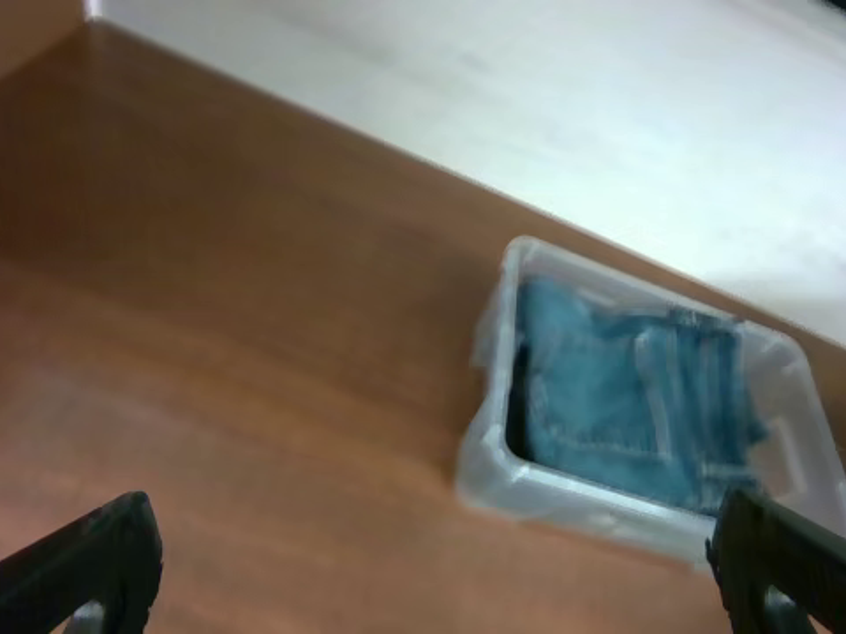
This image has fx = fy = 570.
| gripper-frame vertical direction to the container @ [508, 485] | down |
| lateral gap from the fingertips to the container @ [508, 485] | right 5.5 cm |
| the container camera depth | 48.2 cm |
